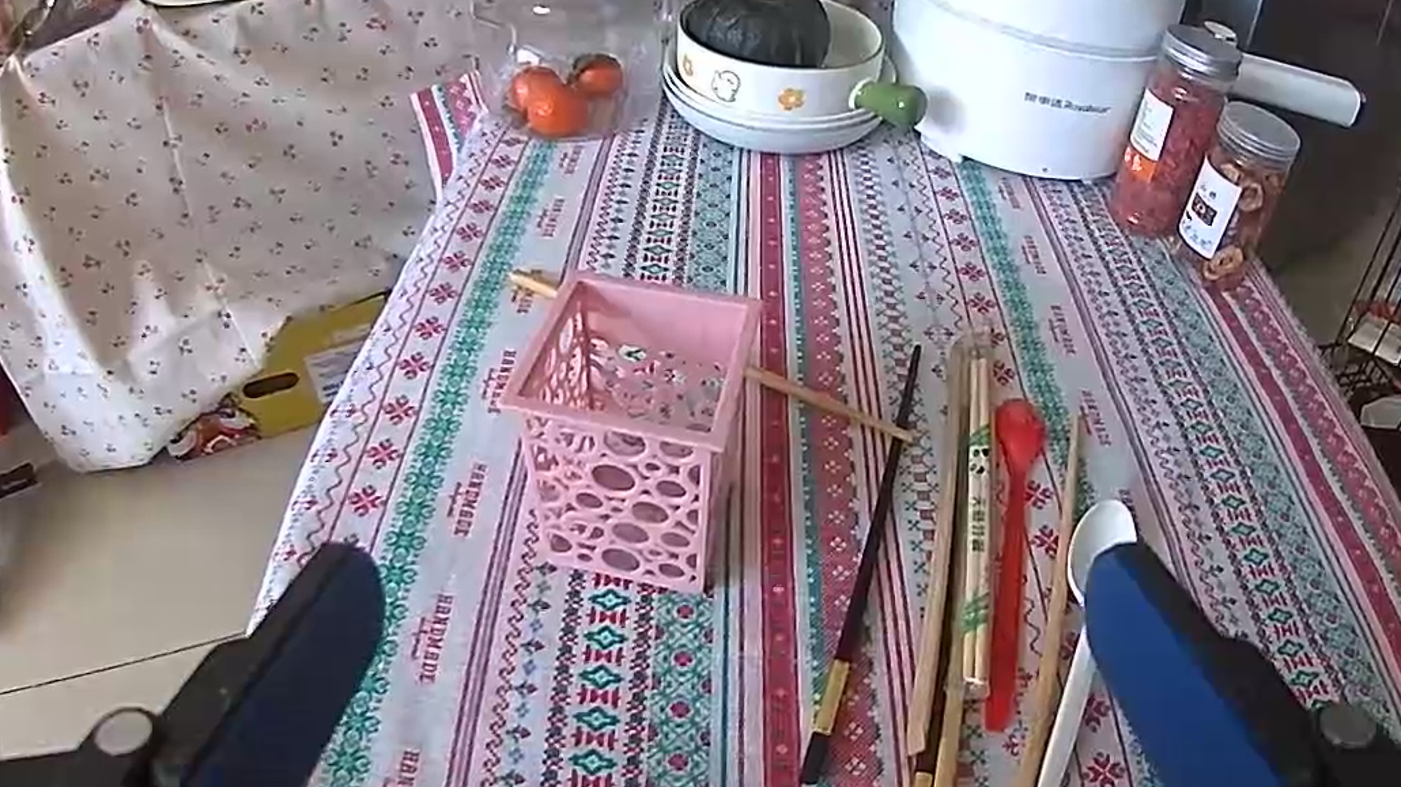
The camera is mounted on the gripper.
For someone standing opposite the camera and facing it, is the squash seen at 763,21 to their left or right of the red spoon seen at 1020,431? Right
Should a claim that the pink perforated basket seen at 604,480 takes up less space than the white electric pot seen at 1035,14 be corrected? No
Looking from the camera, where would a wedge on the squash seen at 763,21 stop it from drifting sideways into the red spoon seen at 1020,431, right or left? Right
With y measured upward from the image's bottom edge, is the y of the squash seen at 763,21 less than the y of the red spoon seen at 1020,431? No
